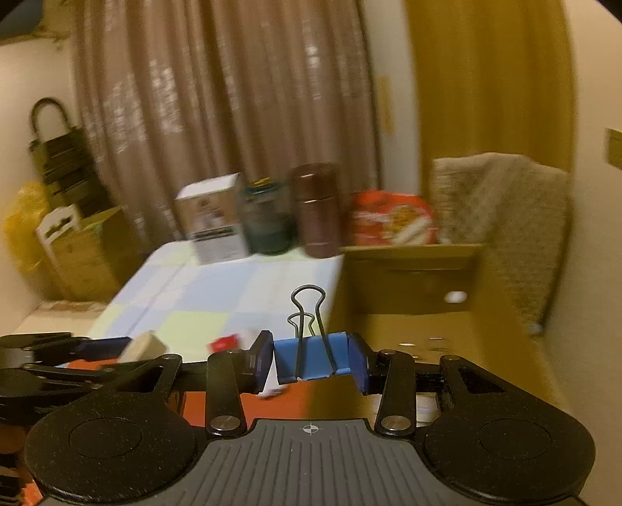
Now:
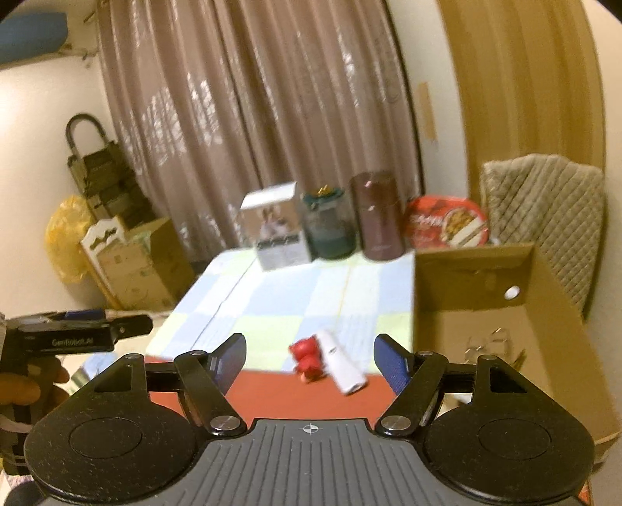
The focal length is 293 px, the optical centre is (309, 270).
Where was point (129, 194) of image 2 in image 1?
[87, 182]
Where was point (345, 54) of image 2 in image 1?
[309, 46]
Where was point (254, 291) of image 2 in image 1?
[188, 285]
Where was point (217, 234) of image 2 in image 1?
[170, 224]
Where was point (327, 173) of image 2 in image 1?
[281, 166]
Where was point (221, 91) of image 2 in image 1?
[183, 79]
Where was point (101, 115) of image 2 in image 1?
[66, 100]
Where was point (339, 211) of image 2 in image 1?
[277, 204]
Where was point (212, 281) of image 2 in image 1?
[151, 273]
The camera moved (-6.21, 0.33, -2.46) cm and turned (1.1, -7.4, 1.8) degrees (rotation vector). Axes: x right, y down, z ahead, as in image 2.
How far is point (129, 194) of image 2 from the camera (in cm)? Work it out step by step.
Match in image 1: (87, 182)
Lens distortion: too large to triangulate
Depth ≈ 173.4 cm
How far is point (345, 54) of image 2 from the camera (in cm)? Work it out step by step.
Match in image 1: (309, 46)
Lens distortion: too large to triangulate
Depth ≈ 112.2 cm
